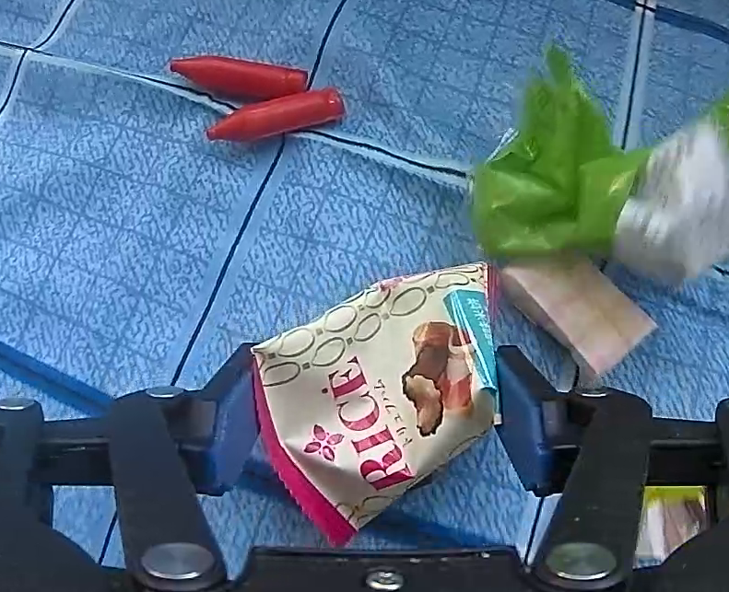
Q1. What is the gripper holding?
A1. It is holding a cream and pink snack packet between its jaws.

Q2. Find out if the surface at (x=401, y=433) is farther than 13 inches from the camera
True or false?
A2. false

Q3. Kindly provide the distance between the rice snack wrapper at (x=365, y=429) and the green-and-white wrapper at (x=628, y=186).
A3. 3.5 inches

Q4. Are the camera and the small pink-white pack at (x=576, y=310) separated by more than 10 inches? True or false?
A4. false

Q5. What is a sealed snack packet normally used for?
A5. It is used to hold a snack and keep it fresh until it is eaten.

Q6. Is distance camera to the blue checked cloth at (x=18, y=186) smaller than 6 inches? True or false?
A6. false

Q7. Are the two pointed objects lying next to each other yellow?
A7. No, the two pointed objects are red.

